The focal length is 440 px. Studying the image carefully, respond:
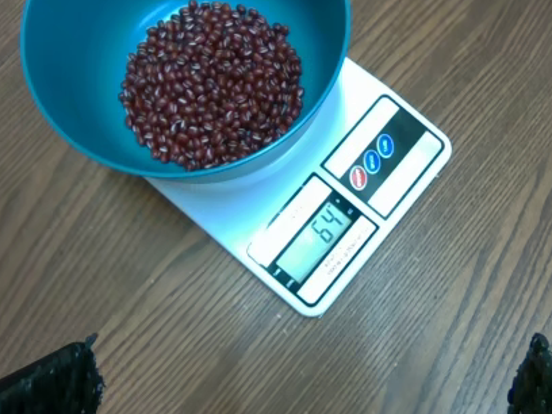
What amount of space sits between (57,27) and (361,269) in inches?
8.97

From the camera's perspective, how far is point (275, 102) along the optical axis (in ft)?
0.881

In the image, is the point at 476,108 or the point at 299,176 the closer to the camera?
the point at 299,176

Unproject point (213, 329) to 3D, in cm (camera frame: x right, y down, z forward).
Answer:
(-4.0, 7.9, 28.8)

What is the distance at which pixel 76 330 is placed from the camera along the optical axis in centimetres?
29.7

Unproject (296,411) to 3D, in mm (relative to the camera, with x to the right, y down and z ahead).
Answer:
(13, 128, 270)

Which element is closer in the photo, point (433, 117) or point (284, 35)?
point (284, 35)

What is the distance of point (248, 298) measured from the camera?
291 mm

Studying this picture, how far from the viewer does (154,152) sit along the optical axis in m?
0.270

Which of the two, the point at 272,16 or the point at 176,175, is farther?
the point at 272,16

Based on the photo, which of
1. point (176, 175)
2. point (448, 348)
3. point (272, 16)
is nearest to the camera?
point (176, 175)

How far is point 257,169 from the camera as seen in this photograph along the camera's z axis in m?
0.264

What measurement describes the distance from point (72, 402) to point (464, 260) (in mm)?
254

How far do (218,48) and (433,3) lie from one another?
173mm

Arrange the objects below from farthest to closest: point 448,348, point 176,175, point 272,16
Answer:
point 272,16 > point 448,348 > point 176,175

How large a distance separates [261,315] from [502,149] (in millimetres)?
202

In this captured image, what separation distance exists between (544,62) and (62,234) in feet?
1.206

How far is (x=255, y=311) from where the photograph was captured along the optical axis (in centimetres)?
28.8

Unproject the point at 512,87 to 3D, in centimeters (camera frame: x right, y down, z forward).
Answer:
(17.3, -8.8, 30.7)

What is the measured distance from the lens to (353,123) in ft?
0.952

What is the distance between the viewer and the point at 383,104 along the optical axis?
29.2 cm

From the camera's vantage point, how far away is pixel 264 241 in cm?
27.9

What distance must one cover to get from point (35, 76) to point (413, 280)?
0.244 metres
